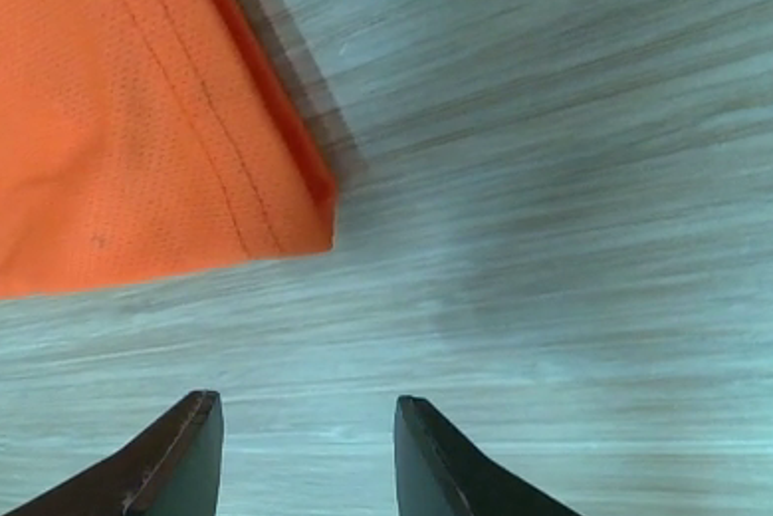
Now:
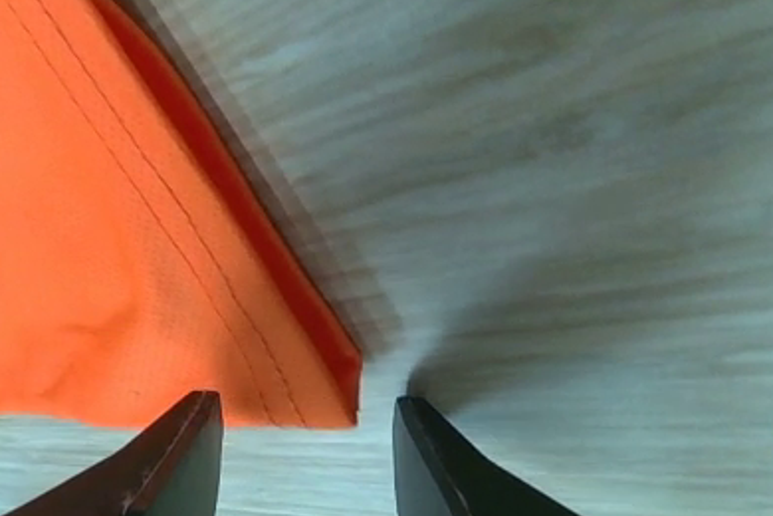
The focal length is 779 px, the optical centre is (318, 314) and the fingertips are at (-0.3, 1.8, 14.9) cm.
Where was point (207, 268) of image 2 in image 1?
[185, 77]
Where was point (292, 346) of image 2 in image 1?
[268, 163]
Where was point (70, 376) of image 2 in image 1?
[26, 240]
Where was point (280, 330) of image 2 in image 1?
[257, 145]
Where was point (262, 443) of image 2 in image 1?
[228, 311]
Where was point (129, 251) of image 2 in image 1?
[100, 69]
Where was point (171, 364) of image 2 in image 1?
[139, 199]
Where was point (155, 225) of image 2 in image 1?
[131, 28]
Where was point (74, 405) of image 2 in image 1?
[29, 276]
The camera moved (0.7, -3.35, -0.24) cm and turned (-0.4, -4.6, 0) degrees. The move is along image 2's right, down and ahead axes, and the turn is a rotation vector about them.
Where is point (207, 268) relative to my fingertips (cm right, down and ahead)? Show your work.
In image 1: (185, 77)
Lens distortion: small
With the camera's turn undone = (185, 77) rotated by (0.4, 4.6, 0) degrees = (248, 74)
Disparity in y = 74 - 268 = -194 px
Pixels from centre = 74 - 314 = -240 px
Depth = (focal length · move down - pixels from centre · move ahead) / disparity = (779 · (-3.35) - (-240) · (-0.24)) / (-194) = (-2609.65 - 57.6) / (-194) = -2667.25 / (-194) = 13.7 cm
Right of the camera = (x - centre x) · depth / focal length = (207 - 318) · 13.7 / 779 = -2.0 cm
Down from the camera = (y - centre y) · depth / focal length = (268 - 314) · 13.7 / 779 = -0.8 cm
From the fingertips = (right, down, depth) - fingertips = (-2.0, -0.8, 13.7) - (-0.3, 1.8, 14.9) = (-1.7, -2.6, -1.2) cm
Is that point where the fingertips would close? no
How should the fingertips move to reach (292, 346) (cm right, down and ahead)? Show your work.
In image 1: (268, 163)
Lens distortion: small
With the camera's turn undone = (268, 163) rotated by (0.4, 4.6, 0) degrees = (331, 158)
Disparity in y = 158 - 346 = -188 px
Pixels from centre = 158 - 314 = -156 px
Depth = (focal length · move down - pixels from centre · move ahead) / disparity = (779 · (-3.35) - (-156) · (-0.24)) / (-188) = (-2609.65 - 37.44) / (-188) = -2647.09 / (-188) = 14.1 cm
Right of the camera = (x - centre x) · depth / focal length = (292 - 318) · 14.1 / 779 = -0.5 cm
Down from the camera = (y - centre y) · depth / focal length = (346 - 314) · 14.1 / 779 = 0.6 cm
From the fingertips = (right, down, depth) - fingertips = (-0.5, 0.6, 14.1) - (-0.3, 1.8, 14.9) = (-0.2, -1.2, -0.8) cm
Is that point where the fingertips would close? maybe
